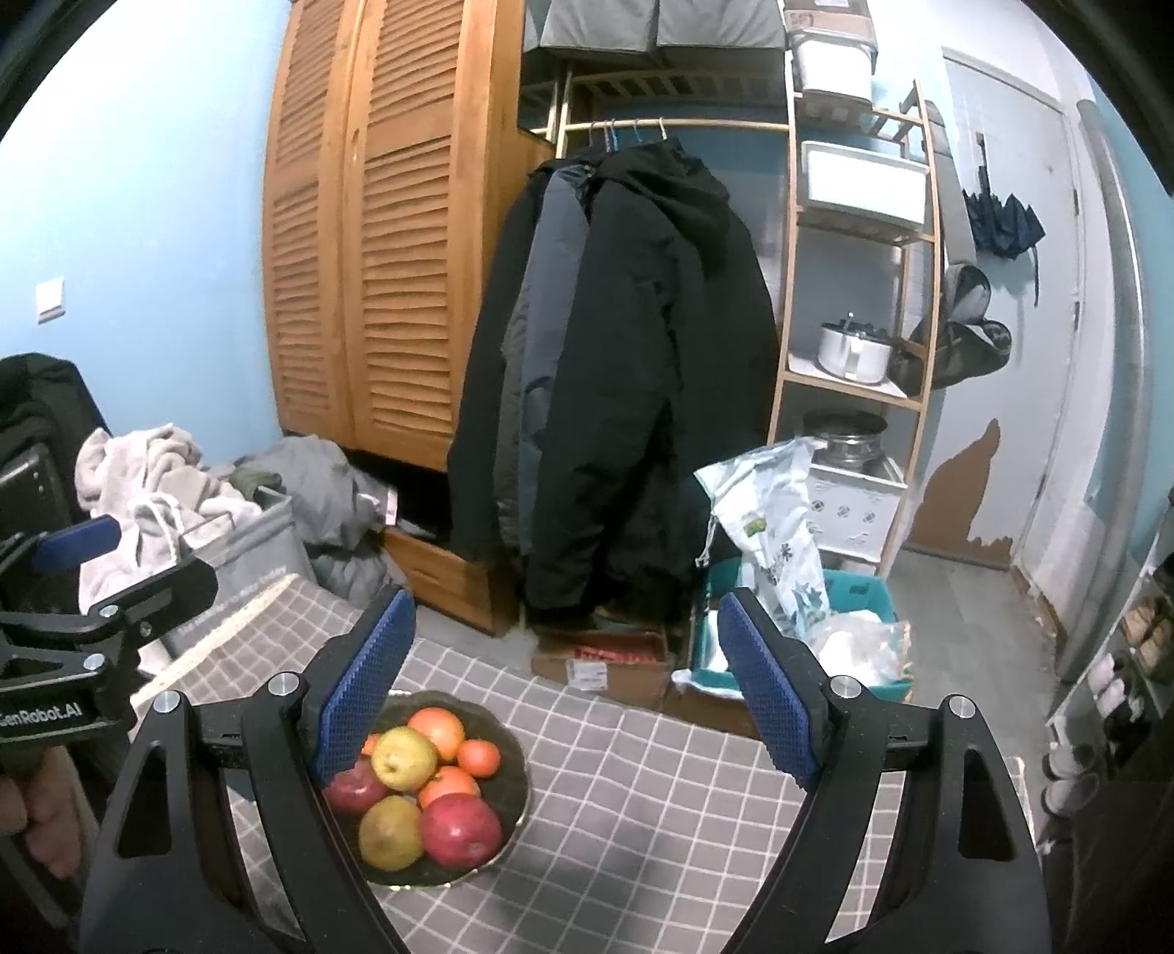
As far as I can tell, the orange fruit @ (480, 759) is 15.0in from the camera.
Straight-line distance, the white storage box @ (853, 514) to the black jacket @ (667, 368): 17.6in.
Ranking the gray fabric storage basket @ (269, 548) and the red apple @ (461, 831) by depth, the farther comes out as the gray fabric storage basket.
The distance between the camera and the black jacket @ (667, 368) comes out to 24.7in.
